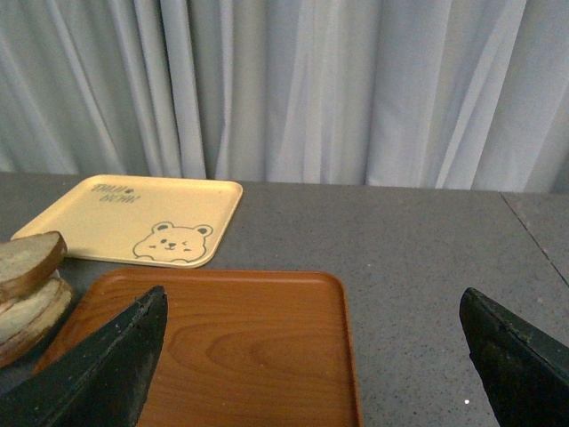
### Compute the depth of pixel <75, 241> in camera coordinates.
About 526 mm.

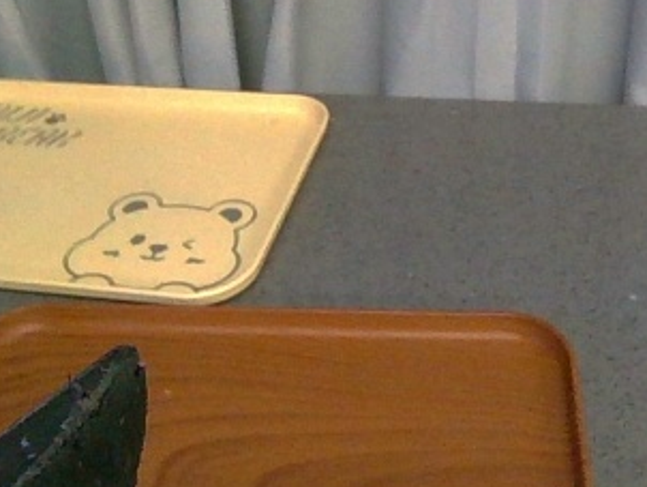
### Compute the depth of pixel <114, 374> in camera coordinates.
About 96 mm.

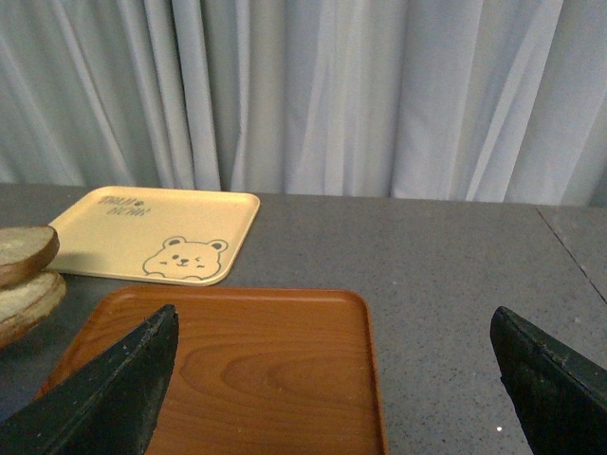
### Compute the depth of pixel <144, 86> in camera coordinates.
About 579 mm.

